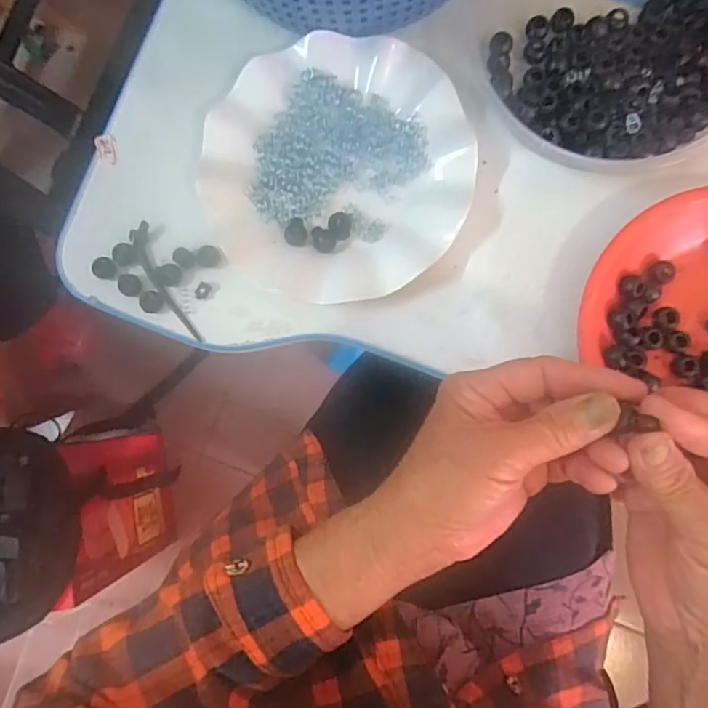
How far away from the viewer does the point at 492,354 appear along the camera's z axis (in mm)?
373

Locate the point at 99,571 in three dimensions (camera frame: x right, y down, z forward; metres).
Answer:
(-0.345, 0.296, 0.740)

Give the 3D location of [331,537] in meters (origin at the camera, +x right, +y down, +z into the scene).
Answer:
(-0.012, 0.095, 0.280)

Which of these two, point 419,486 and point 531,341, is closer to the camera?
point 419,486

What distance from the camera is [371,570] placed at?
273mm

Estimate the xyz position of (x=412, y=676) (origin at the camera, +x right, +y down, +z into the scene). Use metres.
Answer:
(0.035, 0.194, 0.327)

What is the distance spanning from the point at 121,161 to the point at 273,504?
292 millimetres

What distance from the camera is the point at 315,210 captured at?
0.38m

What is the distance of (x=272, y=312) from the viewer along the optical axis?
387 mm

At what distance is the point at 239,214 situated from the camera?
37.8 cm

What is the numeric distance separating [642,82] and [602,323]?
0.16 metres

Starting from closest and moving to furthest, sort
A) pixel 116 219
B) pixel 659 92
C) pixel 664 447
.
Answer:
1. pixel 664 447
2. pixel 659 92
3. pixel 116 219

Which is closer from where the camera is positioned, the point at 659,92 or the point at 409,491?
the point at 409,491

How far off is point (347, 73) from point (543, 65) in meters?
0.14

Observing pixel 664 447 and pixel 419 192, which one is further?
pixel 419 192

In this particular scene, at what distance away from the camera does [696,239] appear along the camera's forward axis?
361 millimetres

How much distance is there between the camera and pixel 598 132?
355 mm

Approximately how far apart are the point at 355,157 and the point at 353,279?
90 millimetres

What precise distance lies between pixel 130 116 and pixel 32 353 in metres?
0.61

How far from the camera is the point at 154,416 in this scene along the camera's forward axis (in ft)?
3.28

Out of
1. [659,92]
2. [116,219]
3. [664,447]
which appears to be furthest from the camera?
[116,219]

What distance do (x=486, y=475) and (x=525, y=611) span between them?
0.20m

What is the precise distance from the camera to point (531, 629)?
388 mm
